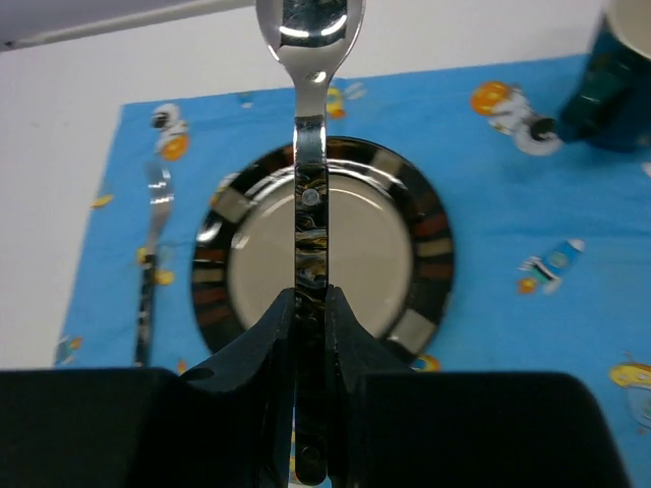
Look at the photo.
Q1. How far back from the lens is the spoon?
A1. 14.5cm

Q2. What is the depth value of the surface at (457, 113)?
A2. 34.7cm

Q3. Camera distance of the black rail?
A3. not in this picture

